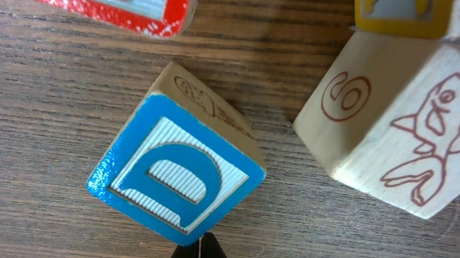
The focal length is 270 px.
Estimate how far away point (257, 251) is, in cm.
11.0
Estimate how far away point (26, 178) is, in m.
0.10
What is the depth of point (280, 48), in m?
0.07
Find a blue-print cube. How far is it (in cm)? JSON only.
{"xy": [179, 169], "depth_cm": 5.8}
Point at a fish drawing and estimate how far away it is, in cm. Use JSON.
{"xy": [435, 124], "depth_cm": 5.0}
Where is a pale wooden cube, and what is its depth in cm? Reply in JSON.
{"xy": [380, 122], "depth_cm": 5.1}
